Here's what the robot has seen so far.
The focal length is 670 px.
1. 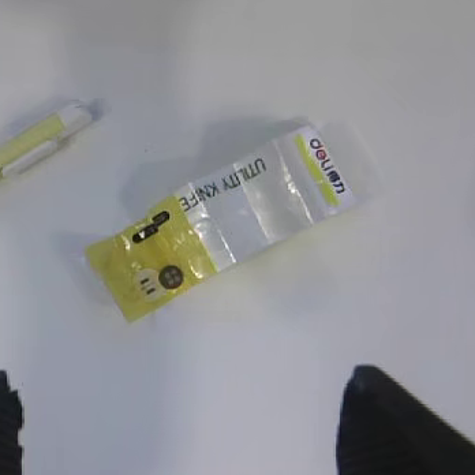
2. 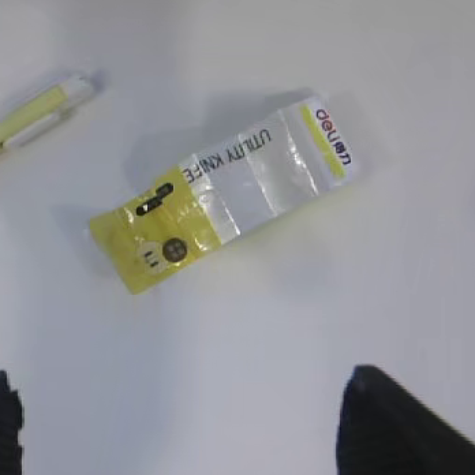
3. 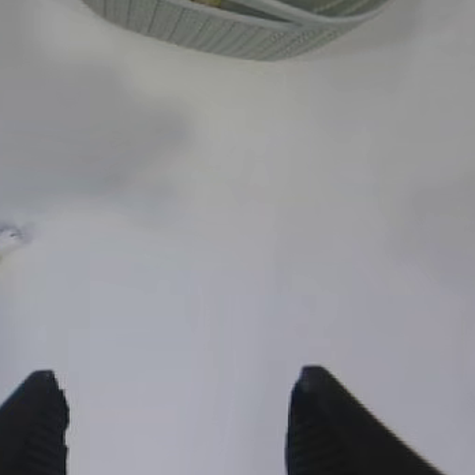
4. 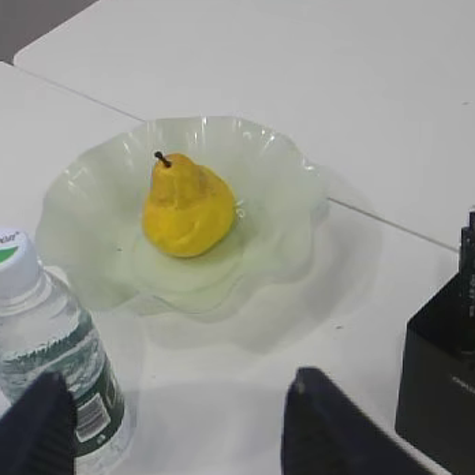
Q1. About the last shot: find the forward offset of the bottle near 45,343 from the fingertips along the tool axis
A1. about 189 mm

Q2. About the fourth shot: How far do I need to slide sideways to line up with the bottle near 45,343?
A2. 61 mm to the left

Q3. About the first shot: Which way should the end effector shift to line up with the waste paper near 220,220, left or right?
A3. right

